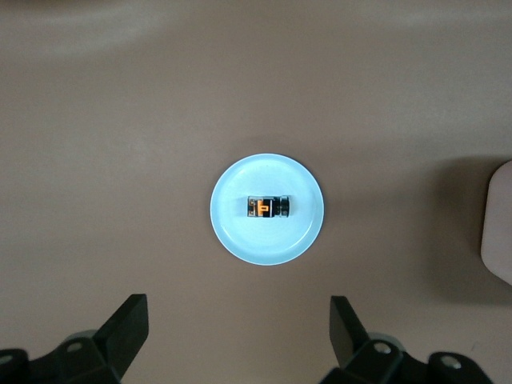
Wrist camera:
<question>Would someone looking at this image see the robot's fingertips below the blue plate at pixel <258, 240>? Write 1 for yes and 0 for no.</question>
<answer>1</answer>
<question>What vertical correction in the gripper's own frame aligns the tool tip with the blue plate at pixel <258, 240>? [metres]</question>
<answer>down 0.046</answer>
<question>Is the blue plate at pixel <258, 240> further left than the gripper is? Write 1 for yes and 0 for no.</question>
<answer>0</answer>
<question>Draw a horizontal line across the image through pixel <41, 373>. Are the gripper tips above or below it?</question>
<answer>above</answer>
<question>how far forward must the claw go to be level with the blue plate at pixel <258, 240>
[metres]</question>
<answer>0.361</answer>
